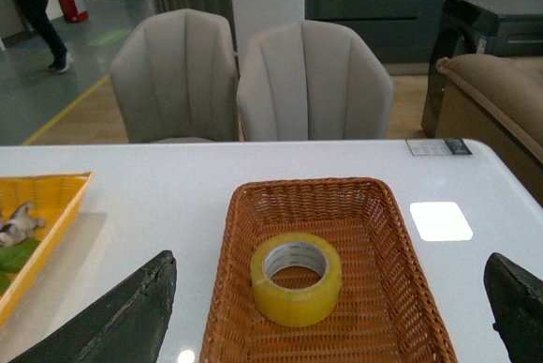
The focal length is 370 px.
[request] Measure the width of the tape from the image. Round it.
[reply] about 4 inches
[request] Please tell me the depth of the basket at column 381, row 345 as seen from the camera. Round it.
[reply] about 17 inches
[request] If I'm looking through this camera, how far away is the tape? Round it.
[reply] about 16 inches
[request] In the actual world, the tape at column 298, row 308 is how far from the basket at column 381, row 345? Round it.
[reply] about 4 inches
